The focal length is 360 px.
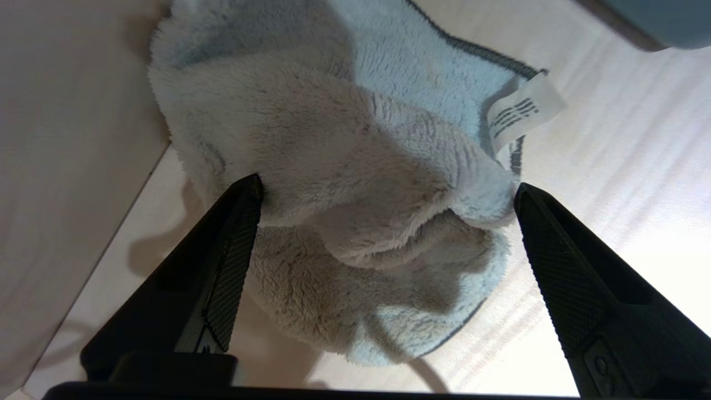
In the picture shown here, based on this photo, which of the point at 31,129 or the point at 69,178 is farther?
the point at 69,178

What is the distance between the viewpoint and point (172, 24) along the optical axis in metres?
0.129

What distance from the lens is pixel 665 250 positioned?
0.166m

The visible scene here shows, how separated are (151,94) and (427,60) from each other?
0.371ft

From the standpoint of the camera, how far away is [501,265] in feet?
0.474

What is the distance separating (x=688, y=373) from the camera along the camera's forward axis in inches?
2.41

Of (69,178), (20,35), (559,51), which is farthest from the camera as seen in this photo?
(559,51)

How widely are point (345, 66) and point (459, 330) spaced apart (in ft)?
0.417

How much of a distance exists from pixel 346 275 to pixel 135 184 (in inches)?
4.13

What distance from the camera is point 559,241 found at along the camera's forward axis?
0.306 ft

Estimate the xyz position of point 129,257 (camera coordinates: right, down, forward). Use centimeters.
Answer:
(-10.9, 2.5, 17.2)

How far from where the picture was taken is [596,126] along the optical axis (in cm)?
15.8

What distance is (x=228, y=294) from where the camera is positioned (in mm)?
90

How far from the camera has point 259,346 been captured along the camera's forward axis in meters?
0.179

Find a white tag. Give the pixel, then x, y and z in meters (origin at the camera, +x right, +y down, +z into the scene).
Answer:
(520,110), at (0.071, -0.041, 0.157)

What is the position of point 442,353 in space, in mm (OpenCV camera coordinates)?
(42, 72, 177)

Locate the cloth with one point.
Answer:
[355, 183]

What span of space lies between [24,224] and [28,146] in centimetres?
3.3

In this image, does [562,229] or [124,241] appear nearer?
[562,229]
